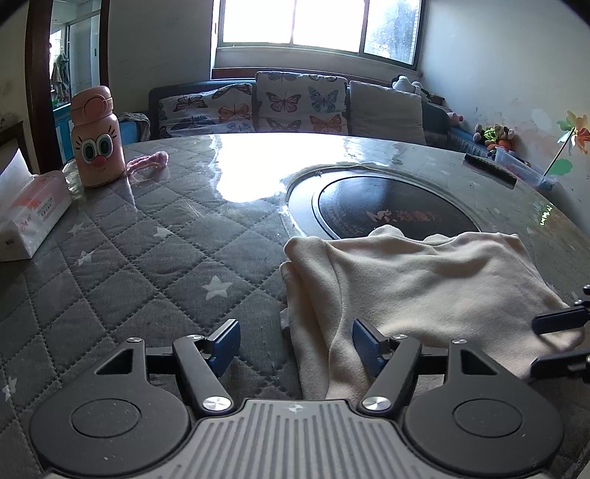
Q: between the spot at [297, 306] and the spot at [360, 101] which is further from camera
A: the spot at [360, 101]
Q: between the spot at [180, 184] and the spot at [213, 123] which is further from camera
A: the spot at [213, 123]
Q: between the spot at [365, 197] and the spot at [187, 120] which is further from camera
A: the spot at [187, 120]
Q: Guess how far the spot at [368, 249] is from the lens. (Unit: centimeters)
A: 22.2 cm
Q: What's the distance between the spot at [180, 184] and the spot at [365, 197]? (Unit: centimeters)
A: 24.8 cm
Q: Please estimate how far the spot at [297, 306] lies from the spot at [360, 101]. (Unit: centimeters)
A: 188.8 cm
